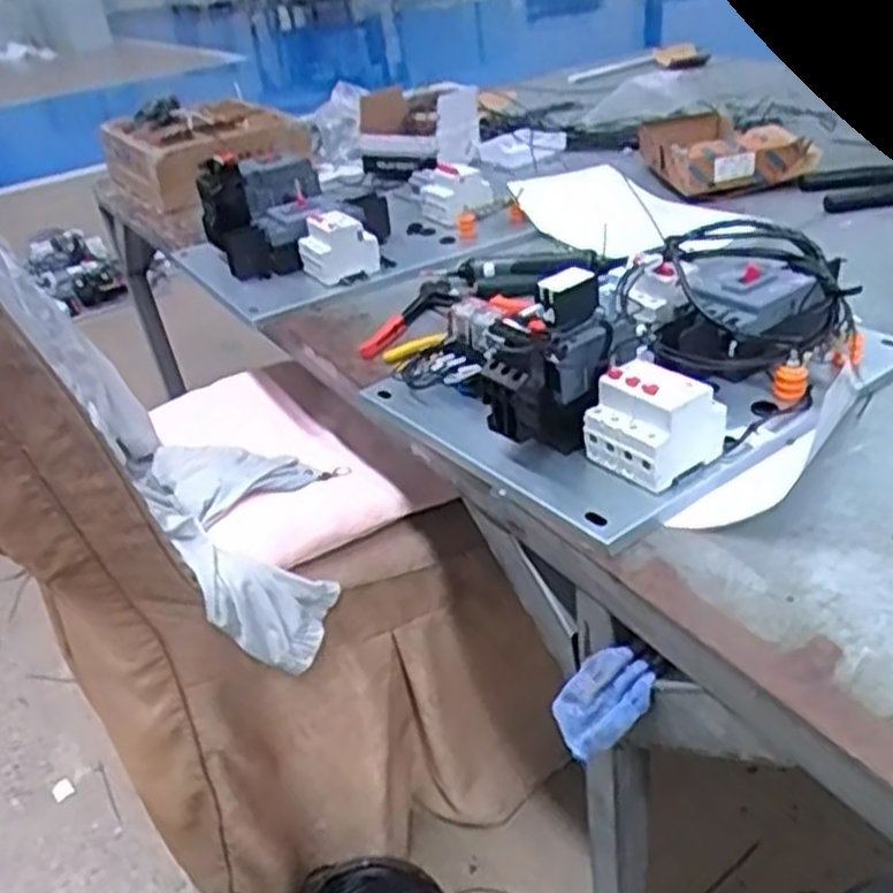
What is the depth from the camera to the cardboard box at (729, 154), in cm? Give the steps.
Edge pixels: (645, 165), (810, 139)
True span across the line of sight ~ 25.0 cm
Span in the image = sqrt((810 - 645)**2 + (165 - 139)**2) = 167 px
Focal length ~ 880 px
Distance = focal length * true span / span in the image = 880 * 25.0 / 167 = 131.7 cm
